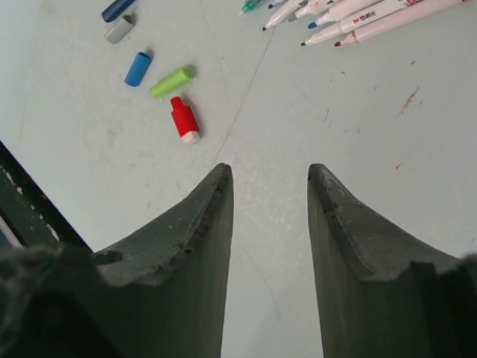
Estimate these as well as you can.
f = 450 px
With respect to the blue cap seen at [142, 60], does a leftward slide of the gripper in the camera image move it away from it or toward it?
toward it

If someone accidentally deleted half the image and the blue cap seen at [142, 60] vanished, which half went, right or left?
left

